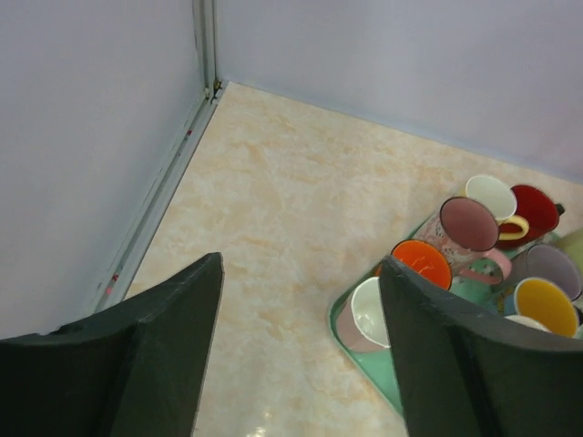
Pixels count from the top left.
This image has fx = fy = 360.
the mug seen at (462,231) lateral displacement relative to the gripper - 22.2 cm to the right.
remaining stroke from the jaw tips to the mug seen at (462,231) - 21.7 cm.
